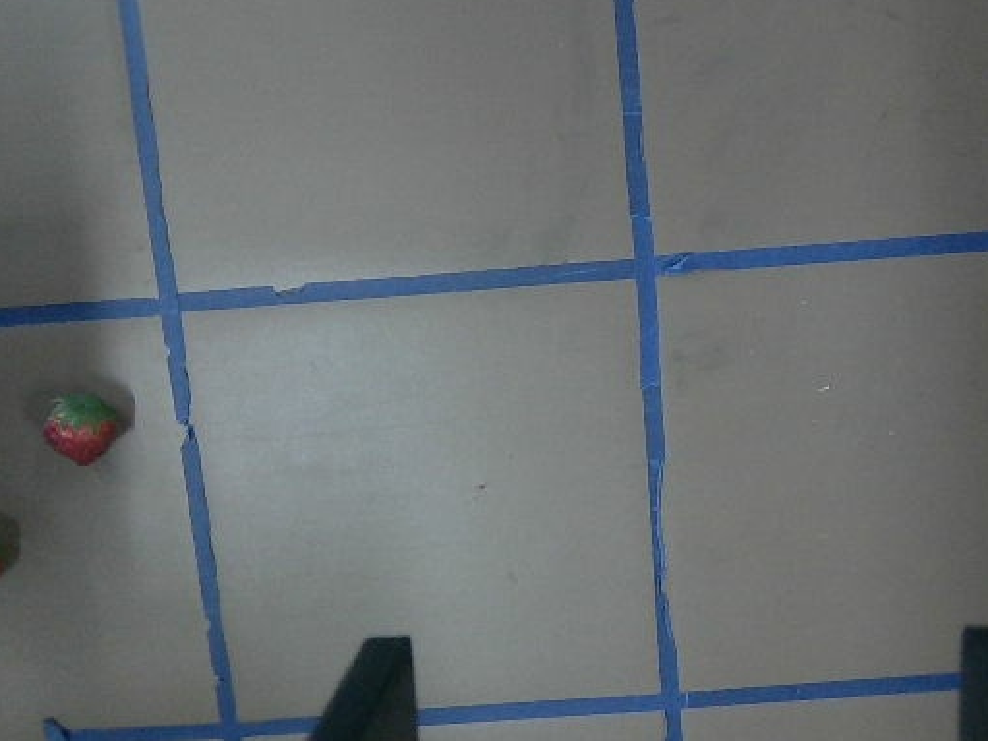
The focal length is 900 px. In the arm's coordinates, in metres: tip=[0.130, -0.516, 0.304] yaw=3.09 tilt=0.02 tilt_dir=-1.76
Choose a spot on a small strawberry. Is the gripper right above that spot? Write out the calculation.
Small strawberry: at (80, 428)
Going straight down, the gripper lands at: (641, 392)
Gap right in the picture ≈ -0.277 m
Gap up in the picture ≈ -0.007 m
Picture right, in the arm's axes = (cos(yaw), sin(yaw)) = (cos(3.09), sin(3.09)) = (-0.999, 0.052)
Picture up, in the arm's axes = (-sin(yaw), cos(yaw)) = (-0.052, -0.999)
Move = gap right · picture right + gap up · picture up = -0.277 · (-0.999, 0.052) + (-0.007) · (-0.052, -0.999) = (0.277, -0.007) m
Goal = tip + move = (0.130, -0.516) + (0.277, -0.007) = (0.407, -0.523) m
Distance to move = √(0.277² + (-0.007)²) = 0.277 m
Lined up (within 0.02 m)? 0.277 ≥ 0.02, so no
